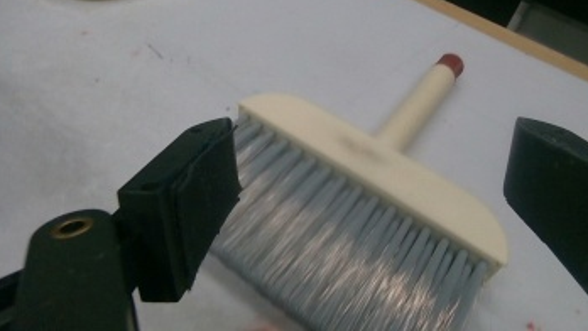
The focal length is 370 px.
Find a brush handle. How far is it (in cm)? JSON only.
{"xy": [416, 107], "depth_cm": 25.0}
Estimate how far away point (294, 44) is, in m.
0.311
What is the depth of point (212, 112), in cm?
23.2
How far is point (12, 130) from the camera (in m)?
0.191
